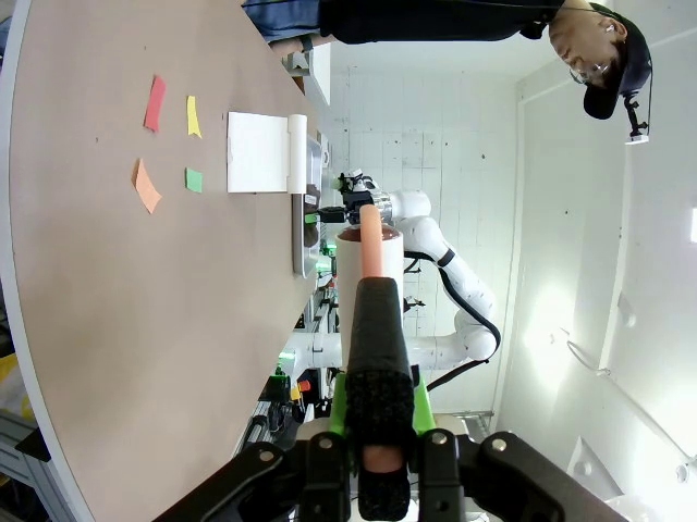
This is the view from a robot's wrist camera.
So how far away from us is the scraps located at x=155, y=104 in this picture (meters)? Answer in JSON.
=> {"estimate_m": 0.280}
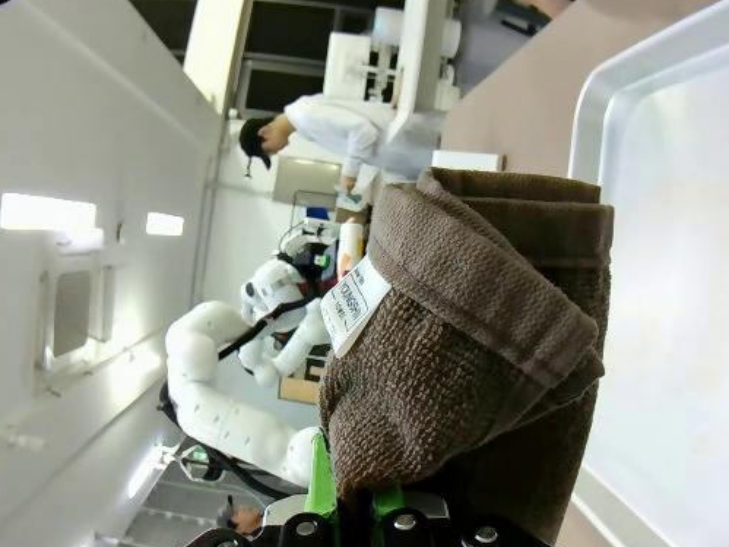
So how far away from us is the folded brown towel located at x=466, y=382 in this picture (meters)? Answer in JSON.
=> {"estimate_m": 0.108}
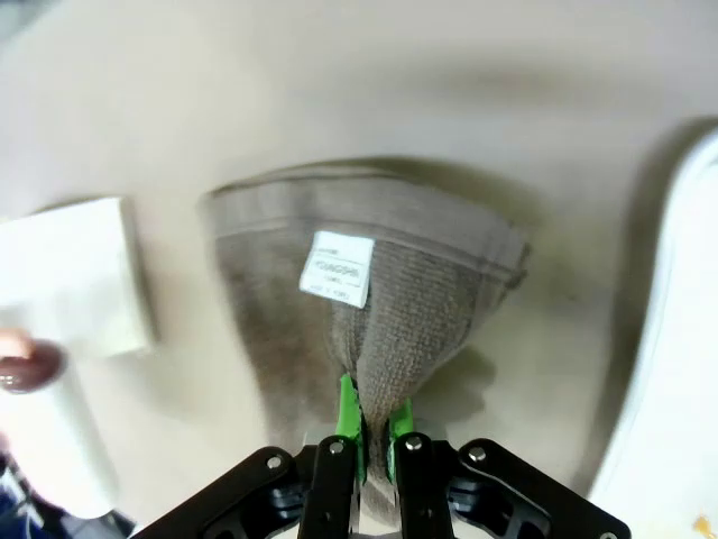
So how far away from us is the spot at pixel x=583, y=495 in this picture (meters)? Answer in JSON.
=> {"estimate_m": 0.187}
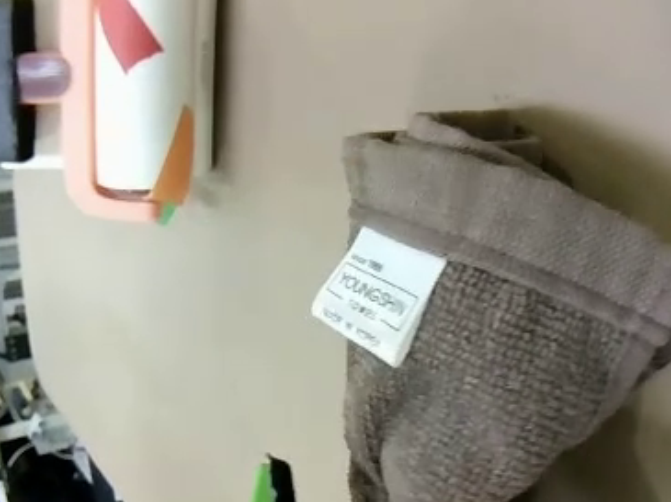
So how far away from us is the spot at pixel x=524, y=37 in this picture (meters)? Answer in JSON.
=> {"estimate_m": 0.180}
